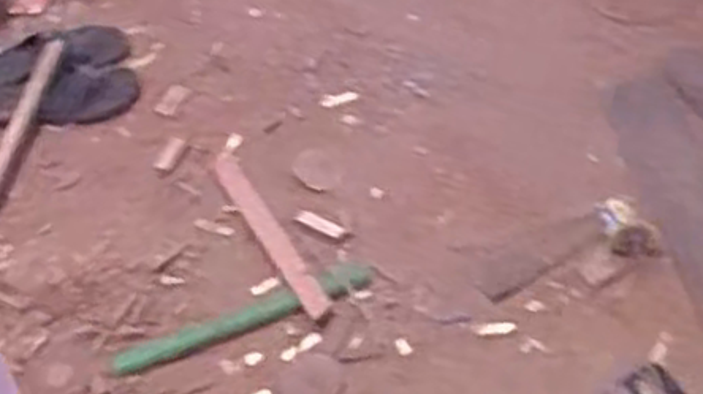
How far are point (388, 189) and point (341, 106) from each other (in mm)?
212

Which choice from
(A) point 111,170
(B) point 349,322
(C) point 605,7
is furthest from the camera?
(C) point 605,7

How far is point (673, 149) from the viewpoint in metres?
1.886

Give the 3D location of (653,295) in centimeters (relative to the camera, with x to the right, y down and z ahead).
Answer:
(44.4, 14.3, 170.8)

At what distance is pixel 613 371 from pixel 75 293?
822mm

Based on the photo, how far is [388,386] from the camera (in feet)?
5.420

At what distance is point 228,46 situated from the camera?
2.140 meters

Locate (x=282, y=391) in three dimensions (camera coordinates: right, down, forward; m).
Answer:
(-0.100, 0.281, 1.661)

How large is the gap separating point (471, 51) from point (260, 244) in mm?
586

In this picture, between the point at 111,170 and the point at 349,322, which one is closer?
the point at 349,322

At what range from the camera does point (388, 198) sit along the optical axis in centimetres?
185.6

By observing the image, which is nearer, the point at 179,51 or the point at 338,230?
the point at 338,230

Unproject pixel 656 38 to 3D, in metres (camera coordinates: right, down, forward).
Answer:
(0.562, -0.293, 2.102)

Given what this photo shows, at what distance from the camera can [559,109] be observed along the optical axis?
77.81 inches

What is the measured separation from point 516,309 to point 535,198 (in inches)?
7.92

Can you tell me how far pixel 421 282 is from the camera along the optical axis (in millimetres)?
1753

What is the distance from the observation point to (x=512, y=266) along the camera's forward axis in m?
1.762

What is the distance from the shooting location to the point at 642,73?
2038 mm

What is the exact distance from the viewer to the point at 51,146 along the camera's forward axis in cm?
197.1

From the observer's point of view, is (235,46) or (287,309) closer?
(287,309)

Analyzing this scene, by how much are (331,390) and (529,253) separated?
0.374 m

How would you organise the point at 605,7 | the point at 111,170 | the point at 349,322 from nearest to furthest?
the point at 349,322, the point at 111,170, the point at 605,7

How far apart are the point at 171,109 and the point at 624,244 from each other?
32.11 inches
